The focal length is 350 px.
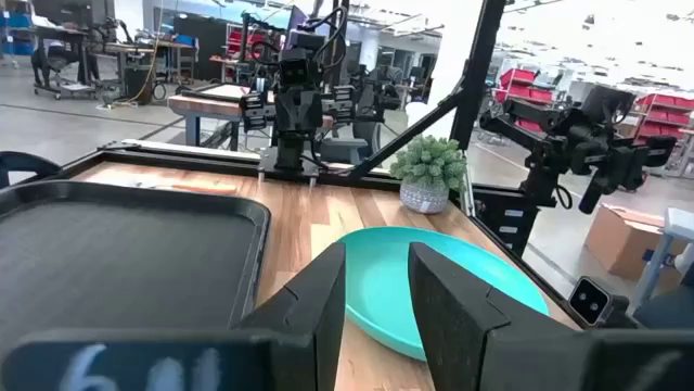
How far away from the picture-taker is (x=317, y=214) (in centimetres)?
61.6

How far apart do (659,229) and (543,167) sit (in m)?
2.504

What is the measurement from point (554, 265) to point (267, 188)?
2631mm

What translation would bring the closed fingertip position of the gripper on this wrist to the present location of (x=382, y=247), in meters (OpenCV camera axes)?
(0.037, 0.050, 0.393)

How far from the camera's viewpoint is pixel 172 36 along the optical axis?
185.23 inches

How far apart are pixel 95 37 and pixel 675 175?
7819 millimetres

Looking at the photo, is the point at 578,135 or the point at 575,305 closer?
the point at 575,305

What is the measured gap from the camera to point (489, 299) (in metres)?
0.070

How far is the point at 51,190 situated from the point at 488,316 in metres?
0.644

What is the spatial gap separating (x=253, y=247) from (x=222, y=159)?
15.14 inches

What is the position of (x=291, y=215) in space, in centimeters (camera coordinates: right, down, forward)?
(-9.9, 2.8, 59.4)

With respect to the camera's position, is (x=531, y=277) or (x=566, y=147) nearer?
(x=531, y=277)

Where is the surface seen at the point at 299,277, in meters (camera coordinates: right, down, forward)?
(-0.011, 0.018, 0.079)

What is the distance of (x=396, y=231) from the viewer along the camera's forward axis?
0.521m

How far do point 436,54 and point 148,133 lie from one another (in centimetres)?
358.2

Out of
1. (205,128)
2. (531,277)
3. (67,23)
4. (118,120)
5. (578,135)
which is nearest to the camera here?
(531,277)

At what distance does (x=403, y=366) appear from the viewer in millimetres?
321

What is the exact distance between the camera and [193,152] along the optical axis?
78.9 centimetres

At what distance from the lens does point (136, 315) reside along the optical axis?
12.79 inches

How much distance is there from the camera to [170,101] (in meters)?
1.592

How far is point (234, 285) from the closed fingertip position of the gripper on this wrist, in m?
0.325

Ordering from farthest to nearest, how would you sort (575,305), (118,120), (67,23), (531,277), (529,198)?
(67,23) → (118,120) → (529,198) → (531,277) → (575,305)

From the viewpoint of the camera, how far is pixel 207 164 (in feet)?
2.422

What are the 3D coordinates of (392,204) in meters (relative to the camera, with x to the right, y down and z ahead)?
(0.087, 0.012, 0.718)

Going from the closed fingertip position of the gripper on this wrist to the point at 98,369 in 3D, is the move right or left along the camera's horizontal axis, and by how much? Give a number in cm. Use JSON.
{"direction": "left", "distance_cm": 3.6}

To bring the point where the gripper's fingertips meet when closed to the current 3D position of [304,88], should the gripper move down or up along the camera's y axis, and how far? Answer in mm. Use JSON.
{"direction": "up", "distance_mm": 194}

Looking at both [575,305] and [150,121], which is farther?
[150,121]
